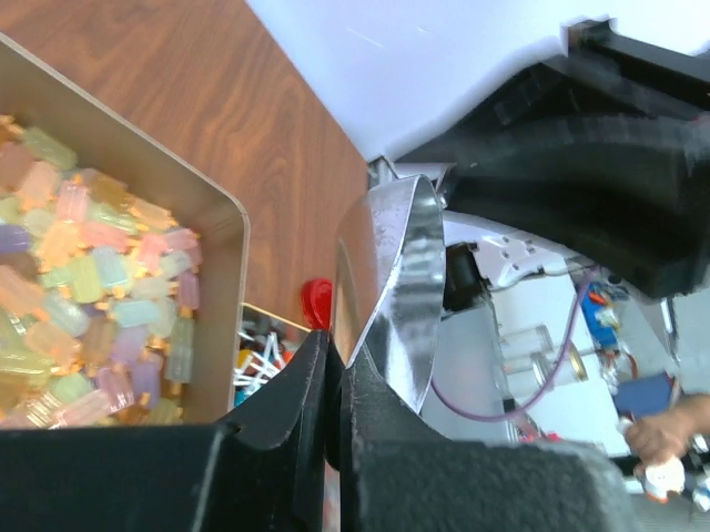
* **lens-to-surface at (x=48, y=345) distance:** 0.223 metres
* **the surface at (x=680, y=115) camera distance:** 0.139 metres
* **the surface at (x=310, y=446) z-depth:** 0.081 metres
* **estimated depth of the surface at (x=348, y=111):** 0.738 metres
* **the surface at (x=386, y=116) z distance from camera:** 0.744 metres
